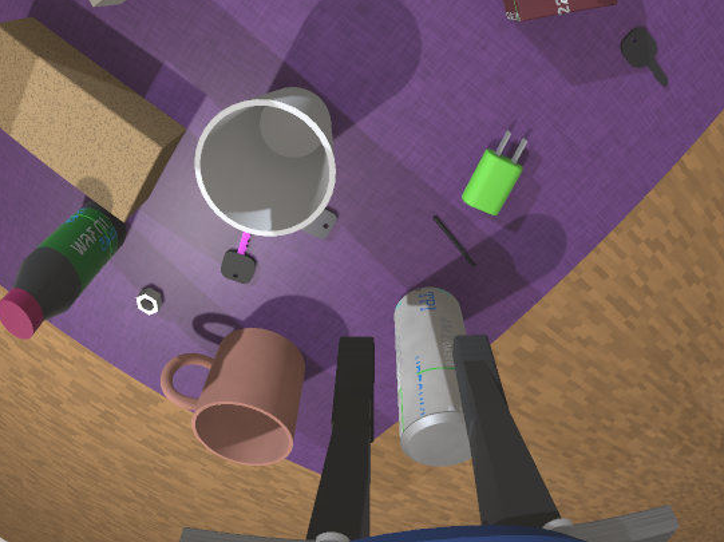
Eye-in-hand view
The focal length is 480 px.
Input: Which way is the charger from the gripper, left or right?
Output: Right.
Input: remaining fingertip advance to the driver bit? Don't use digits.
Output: Twenty centimetres.
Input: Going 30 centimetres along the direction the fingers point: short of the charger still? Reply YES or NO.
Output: NO.
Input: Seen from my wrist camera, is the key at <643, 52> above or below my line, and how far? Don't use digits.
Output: Seven centimetres up.
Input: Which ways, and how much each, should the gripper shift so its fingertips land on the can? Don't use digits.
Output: Two centimetres right, eleven centimetres down and eleven centimetres forward.
